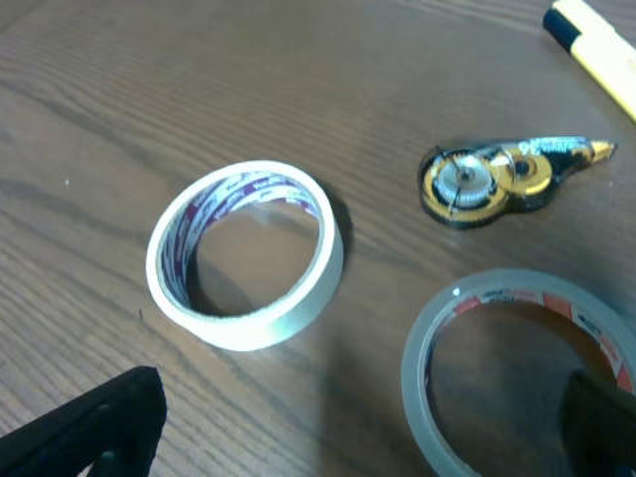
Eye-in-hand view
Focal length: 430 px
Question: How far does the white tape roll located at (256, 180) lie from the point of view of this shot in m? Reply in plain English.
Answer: Its depth is about 0.23 m.

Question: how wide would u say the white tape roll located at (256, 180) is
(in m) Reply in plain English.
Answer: Somewhere near 0.09 m.

